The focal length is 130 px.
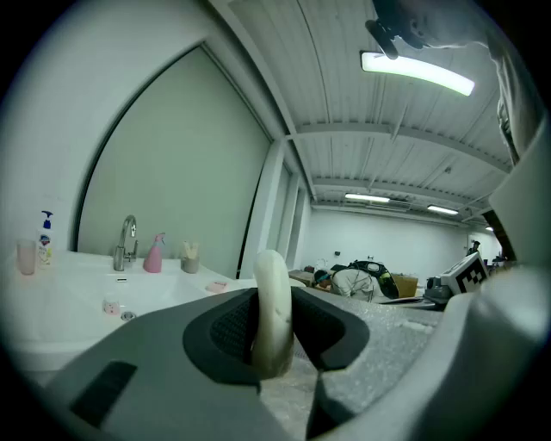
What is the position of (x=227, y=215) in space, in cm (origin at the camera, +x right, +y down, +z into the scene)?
(-50.9, -5.0, 133.0)

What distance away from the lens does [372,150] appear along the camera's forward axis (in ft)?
6.527

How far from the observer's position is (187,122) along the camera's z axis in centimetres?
77.1

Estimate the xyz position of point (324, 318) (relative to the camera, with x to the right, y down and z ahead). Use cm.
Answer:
(2.8, 5.7, 6.3)

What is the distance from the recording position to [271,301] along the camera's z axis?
88mm

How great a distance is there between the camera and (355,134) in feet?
5.205

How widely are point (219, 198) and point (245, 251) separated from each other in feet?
2.562

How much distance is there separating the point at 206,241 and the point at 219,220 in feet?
0.809

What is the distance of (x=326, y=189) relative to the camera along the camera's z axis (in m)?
3.797

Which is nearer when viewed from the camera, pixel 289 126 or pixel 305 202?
pixel 289 126

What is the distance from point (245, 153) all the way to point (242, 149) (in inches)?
3.10

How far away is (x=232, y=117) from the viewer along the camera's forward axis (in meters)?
1.176

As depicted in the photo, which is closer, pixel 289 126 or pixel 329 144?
pixel 289 126

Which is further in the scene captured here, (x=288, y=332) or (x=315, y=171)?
(x=315, y=171)

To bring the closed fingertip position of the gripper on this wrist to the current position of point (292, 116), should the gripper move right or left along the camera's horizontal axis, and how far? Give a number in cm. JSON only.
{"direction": "right", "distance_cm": 26.3}

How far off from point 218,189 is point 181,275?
832 millimetres

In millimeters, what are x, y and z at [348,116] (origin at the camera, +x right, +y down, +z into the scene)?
(1112, -1594, 1526)

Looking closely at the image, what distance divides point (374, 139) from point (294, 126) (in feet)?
4.781

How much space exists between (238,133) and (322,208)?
3802 mm

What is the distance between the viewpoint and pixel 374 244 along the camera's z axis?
3.746 m

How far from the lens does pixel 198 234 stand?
1.018 meters

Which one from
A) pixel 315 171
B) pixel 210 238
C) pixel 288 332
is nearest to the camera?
pixel 288 332

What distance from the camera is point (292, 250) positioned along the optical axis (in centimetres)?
324.1

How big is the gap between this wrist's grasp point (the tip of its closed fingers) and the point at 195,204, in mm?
1111

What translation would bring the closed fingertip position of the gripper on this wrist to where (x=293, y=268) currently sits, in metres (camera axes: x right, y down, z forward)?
(0.430, 1.154, 3.031)

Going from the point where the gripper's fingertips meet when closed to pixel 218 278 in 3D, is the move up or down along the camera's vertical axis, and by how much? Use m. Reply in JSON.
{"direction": "down", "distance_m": 0.311}

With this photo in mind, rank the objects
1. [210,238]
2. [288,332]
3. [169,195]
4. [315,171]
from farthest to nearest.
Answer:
1. [315,171]
2. [210,238]
3. [169,195]
4. [288,332]
